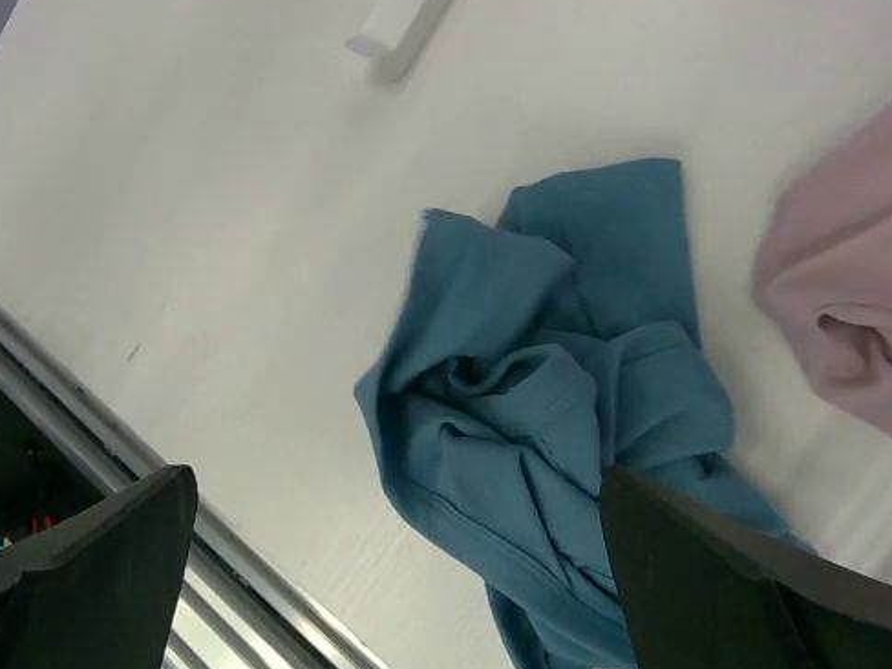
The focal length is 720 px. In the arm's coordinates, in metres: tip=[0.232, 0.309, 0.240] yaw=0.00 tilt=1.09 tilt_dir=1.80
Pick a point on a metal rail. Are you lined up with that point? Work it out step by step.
Metal rail: pixel (271, 640)
Spot straight below the gripper: (558, 497)
Offset right in the image ~ -0.185 m
Offset up in the image ~ -0.078 m
Image right, in the arm's axes = (cos(yaw), sin(yaw)) = (cos(0.00), sin(0.00)) = (1.000, 0.000)
Image up, in the arm's axes = (-sin(yaw), cos(yaw)) = (0.000, 1.000)
Move = offset right * image right + offset up * image up = -0.185 * (1.000, 0.000) + (-0.078) * (0.000, 1.000) = (-0.185, -0.078) m
New position = tip + move = (0.232, 0.309) + (-0.185, -0.078) = (0.047, 0.231) m
Distance to move = sqrt((-0.185)**2 + (-0.078)**2) = 0.201 m
Lined up (within 0.02 m)? 0.201 >= 0.02, so no
